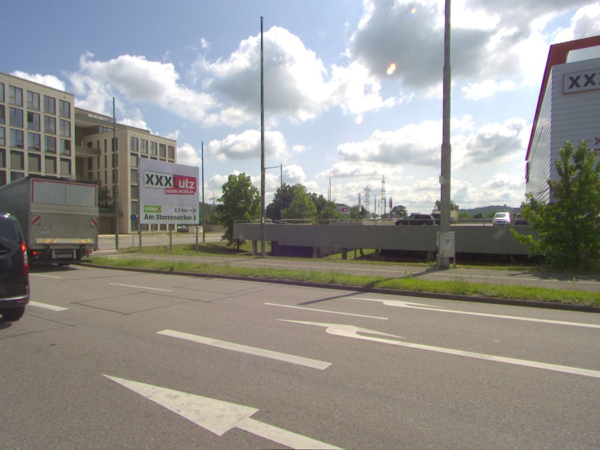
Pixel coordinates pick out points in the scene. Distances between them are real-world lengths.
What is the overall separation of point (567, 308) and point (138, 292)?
979 centimetres

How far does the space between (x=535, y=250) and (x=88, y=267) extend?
18460 mm

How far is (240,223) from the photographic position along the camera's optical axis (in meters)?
36.8

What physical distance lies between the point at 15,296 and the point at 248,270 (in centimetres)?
746

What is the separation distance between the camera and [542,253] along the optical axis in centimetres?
1334

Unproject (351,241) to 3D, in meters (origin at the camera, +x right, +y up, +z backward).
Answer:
(2.97, -0.92, -21.07)

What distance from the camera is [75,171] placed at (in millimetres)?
72403

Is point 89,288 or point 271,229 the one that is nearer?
point 89,288

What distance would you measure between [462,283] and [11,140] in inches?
3042

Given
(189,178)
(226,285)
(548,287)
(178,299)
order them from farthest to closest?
(189,178), (226,285), (548,287), (178,299)

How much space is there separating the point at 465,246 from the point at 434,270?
6.55 m

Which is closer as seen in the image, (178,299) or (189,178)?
(178,299)

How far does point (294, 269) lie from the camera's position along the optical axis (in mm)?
13533

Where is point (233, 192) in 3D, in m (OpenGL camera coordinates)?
(-7.49, 3.48, -41.59)

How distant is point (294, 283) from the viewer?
36.2 ft

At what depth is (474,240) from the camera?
1791 centimetres

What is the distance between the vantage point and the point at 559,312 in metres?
7.28

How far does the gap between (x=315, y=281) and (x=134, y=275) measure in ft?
22.7

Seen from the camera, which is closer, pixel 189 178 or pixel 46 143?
pixel 189 178

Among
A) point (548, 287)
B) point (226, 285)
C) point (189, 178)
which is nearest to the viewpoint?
point (548, 287)

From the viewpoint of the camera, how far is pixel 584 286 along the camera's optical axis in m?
9.35

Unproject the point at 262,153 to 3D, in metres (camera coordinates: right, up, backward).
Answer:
(-1.86, 3.36, -18.22)

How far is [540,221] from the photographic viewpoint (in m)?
12.3
